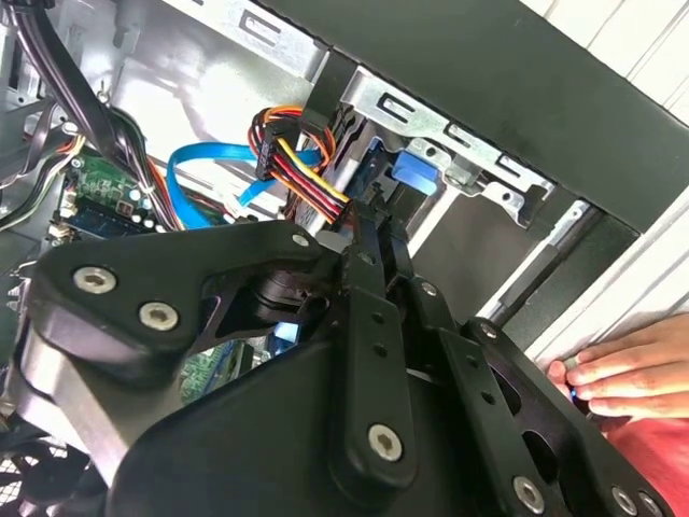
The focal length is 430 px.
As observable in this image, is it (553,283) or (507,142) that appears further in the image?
(553,283)

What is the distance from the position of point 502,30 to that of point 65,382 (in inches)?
5.35

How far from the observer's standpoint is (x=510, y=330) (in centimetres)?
17.9

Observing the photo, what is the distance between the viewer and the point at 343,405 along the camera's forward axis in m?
0.070

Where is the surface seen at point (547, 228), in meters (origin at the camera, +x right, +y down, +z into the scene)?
(0.076, -0.010, 0.159)

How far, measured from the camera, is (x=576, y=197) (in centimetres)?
15.3

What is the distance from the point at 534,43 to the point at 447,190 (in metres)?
0.058

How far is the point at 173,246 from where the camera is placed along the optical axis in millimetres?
88

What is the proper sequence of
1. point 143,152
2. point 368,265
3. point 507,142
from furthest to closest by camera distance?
1. point 143,152
2. point 507,142
3. point 368,265

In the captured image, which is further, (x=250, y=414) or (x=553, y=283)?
(x=553, y=283)

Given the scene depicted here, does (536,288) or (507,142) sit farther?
(536,288)

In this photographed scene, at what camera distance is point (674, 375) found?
1.200 ft

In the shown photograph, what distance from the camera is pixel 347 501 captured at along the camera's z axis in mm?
62

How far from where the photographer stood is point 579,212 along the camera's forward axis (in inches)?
6.21

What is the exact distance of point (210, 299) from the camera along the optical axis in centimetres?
9.0

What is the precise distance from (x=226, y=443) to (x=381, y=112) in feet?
0.359

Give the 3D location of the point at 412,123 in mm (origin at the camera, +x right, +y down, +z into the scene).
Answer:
(23, -43, 139)

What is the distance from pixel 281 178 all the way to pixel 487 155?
7.5 centimetres

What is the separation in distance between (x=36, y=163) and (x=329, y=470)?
0.820ft

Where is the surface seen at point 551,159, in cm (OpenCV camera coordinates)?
(7.0, -3.2, 14.2)

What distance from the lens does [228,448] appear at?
0.061m

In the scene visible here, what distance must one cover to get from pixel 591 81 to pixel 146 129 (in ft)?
0.917

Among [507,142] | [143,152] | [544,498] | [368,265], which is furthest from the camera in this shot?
[143,152]
